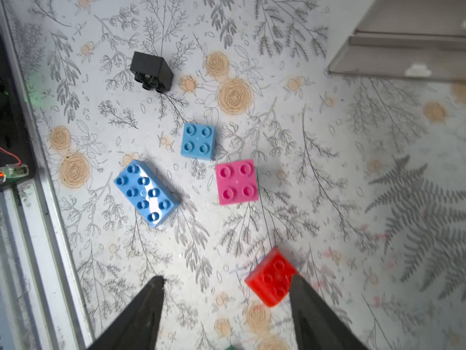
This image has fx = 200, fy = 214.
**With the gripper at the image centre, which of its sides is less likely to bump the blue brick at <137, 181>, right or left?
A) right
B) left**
A)

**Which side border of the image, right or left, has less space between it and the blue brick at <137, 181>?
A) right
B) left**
B)

